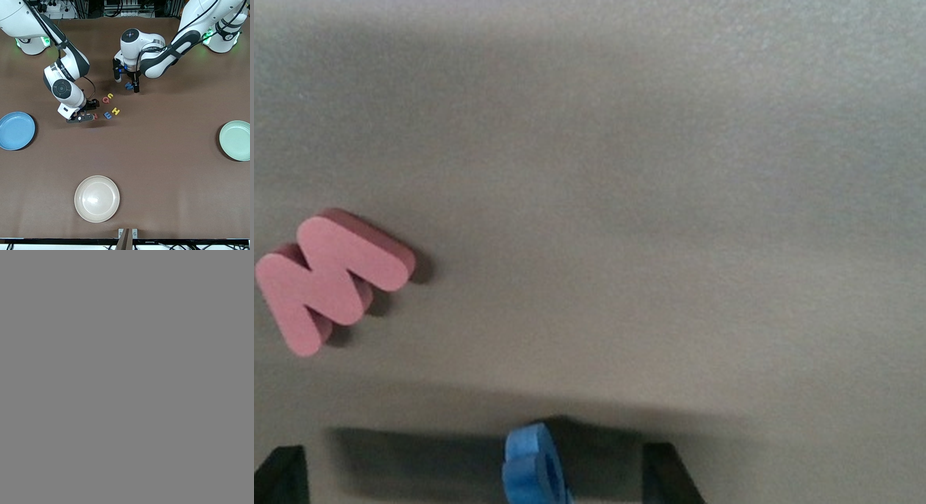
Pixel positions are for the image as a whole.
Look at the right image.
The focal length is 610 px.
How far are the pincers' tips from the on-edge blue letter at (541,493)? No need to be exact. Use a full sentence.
The distance separating the on-edge blue letter at (541,493) from the fingertips is 4 centimeters.

